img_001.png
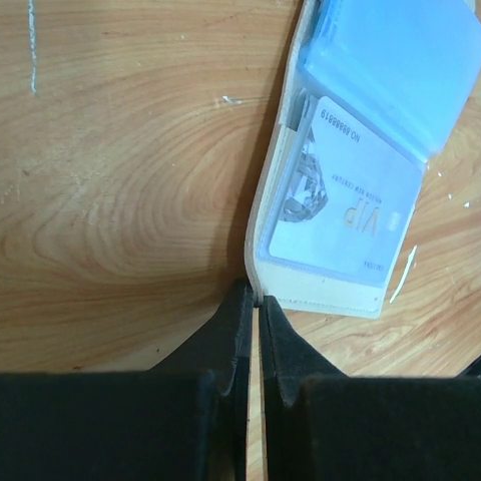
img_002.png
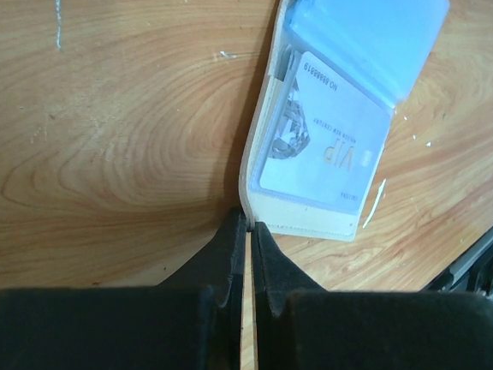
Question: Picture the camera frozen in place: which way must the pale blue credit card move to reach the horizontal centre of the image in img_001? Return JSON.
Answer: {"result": "left"}

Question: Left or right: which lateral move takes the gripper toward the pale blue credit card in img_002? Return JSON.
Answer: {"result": "right"}

